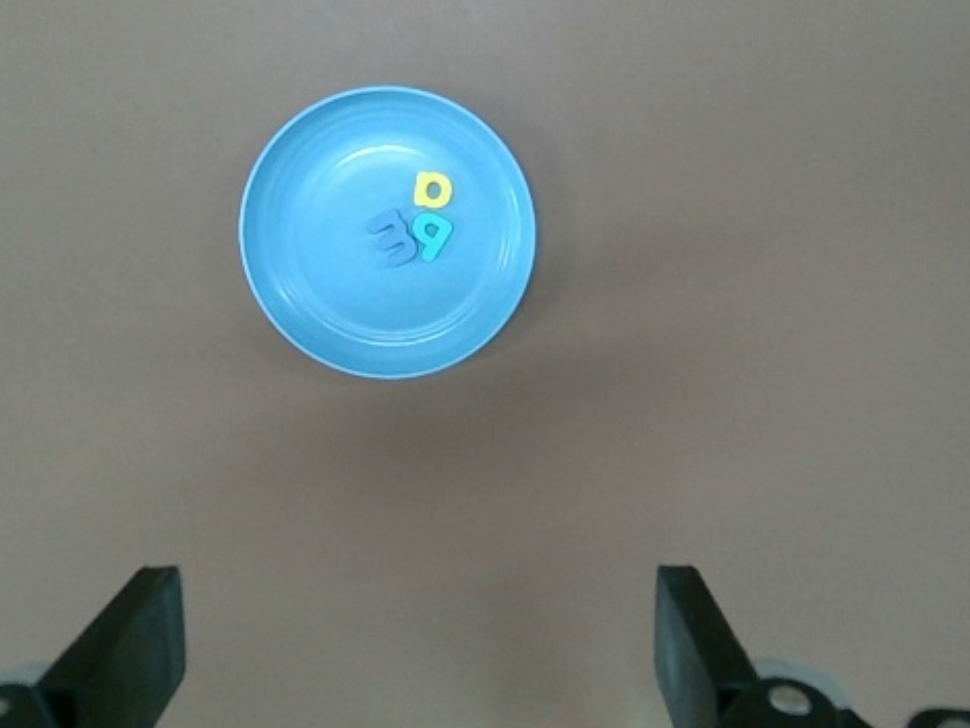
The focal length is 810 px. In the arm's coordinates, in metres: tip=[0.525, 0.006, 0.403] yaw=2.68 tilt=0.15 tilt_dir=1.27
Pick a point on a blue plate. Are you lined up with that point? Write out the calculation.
Blue plate: pixel (386, 208)
Going straight down, the gripper lands at: (444, 236)
Gap right in the picture ≈ -0.038 m
Gap up in the picture ≈ 0.020 m
Picture right, in the arm's axes = (cos(yaw), sin(yaw)) = (cos(2.68), sin(2.68)) = (-0.895, 0.445)
Picture up, in the arm's axes = (-sin(yaw), cos(yaw)) = (-0.445, -0.895)
Move = gap right × picture right + gap up × picture up = -0.038 × (-0.895, 0.445) + 0.020 × (-0.445, -0.895) = (0.025, -0.035) m
Goal = tip + move = (0.525, 0.006) + (0.025, -0.035) = (0.550, -0.029) m
Distance to move = √(0.025² + (-0.035)²) = 0.043 m
Lined up (within 0.02 m)? 0.043 ≥ 0.02, so no
